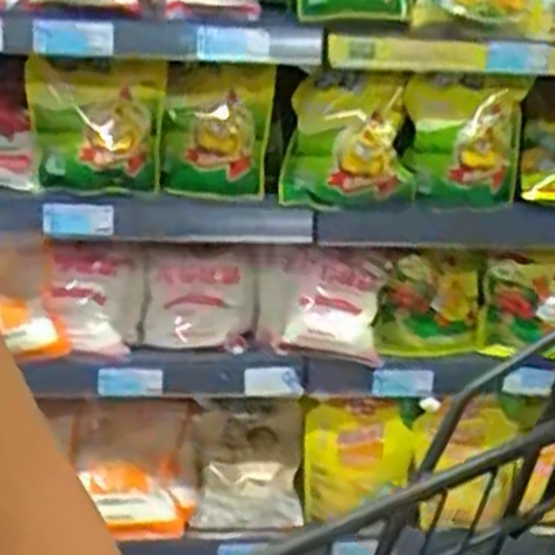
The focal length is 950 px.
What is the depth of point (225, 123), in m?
1.10
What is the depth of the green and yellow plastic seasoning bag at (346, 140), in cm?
115.7
